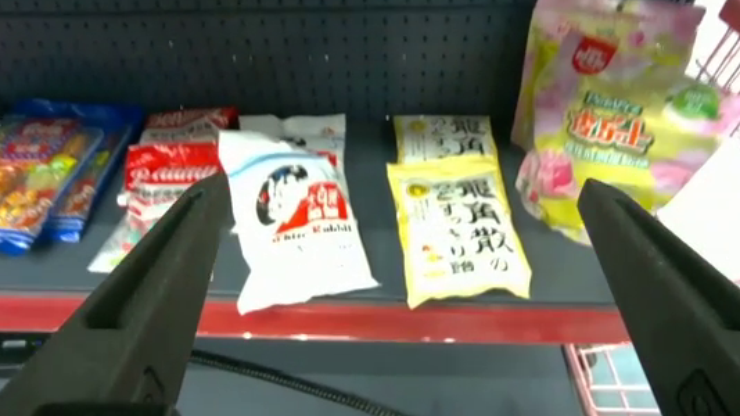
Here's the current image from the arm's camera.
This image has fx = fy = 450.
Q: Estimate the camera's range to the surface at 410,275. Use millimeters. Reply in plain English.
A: From where the picture was taken, the surface at 410,275 is about 391 millimeters away.
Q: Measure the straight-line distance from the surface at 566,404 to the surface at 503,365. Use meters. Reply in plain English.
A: As the crow flies, the surface at 566,404 to the surface at 503,365 is 0.093 meters.
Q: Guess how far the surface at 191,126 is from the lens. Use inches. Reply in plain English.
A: In camera coordinates, the surface at 191,126 has a depth of 20.2 inches.
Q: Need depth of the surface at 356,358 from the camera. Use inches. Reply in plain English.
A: The surface at 356,358 sits 26.0 inches from the camera.
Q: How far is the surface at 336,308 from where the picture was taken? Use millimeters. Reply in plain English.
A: Relative to the camera, the surface at 336,308 sits at a depth of 385 millimeters.
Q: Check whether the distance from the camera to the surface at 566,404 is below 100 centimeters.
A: yep
